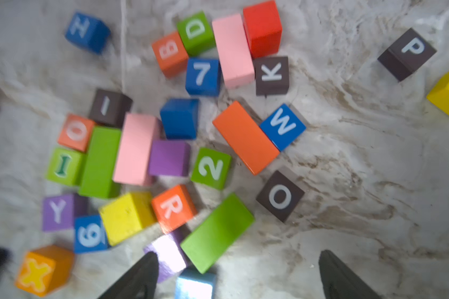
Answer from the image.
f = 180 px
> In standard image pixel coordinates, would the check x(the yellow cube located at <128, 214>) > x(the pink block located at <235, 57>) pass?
no
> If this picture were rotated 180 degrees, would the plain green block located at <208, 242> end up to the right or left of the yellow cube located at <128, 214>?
left
